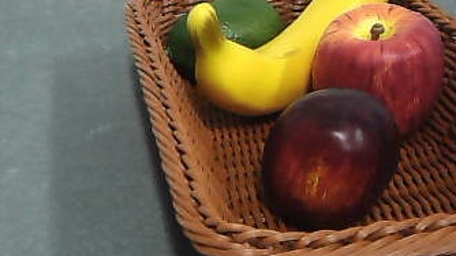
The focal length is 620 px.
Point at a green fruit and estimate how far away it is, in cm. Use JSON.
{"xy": [234, 22], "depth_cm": 40.0}
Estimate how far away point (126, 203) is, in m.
0.336
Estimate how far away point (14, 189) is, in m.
0.351
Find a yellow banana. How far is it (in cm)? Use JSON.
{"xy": [292, 46], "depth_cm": 37.3}
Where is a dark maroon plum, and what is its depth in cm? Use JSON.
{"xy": [329, 160], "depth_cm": 26.7}
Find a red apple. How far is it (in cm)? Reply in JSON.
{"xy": [377, 60], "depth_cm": 31.8}
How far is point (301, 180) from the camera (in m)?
0.276
